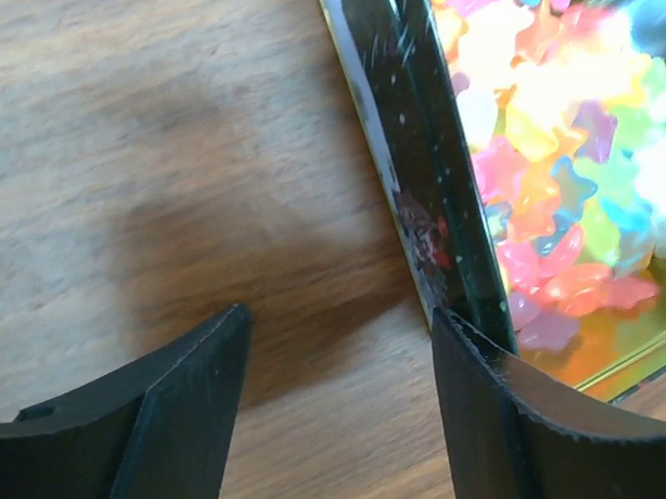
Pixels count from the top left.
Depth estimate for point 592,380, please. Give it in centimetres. 15.3 cm
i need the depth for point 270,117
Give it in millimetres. 142 mm
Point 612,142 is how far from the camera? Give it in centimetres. 15.9 cm
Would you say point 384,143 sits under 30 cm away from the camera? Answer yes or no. Yes
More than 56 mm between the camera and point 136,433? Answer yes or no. Yes
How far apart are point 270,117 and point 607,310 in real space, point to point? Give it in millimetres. 132 mm
